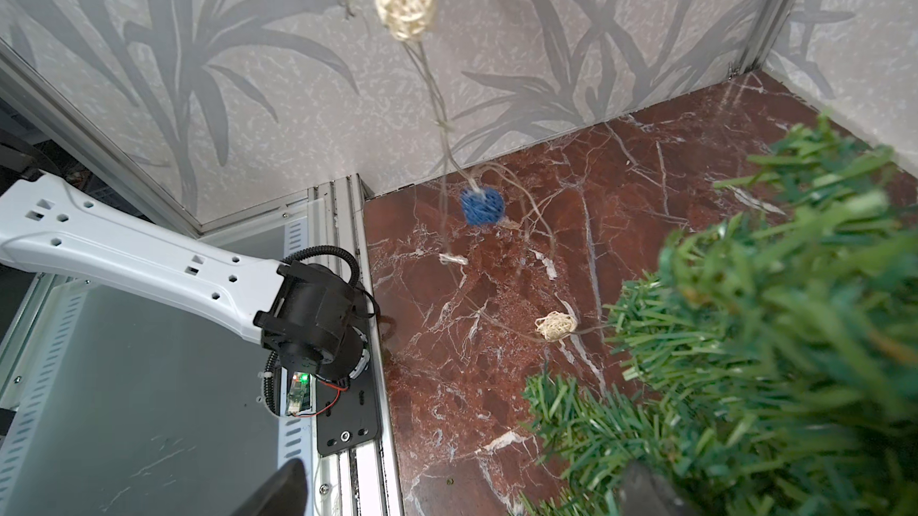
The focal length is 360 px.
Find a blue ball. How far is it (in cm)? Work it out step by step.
Position in the image: (481, 206)
Edges: (461, 208), (504, 205)
Size in pixels = √((504 - 461)² + (208 - 205)²) = 43 px
Physical size ≈ 6.4 cm
Depth = focal length × physical size / size in pixels = 360 × 6.4 / 43 = 53.6 cm
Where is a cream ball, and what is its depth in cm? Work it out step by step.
Position in the image: (555, 326)
Edges: (539, 333), (574, 317)
Size in pixels = √((574 - 539)² + (333 - 317)²) = 38 px
Physical size ≈ 4.6 cm
Depth = focal length × physical size / size in pixels = 360 × 4.6 / 38 = 43.6 cm
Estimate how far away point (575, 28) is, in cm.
54.0
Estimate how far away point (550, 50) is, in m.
0.556
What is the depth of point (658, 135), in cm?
55.9
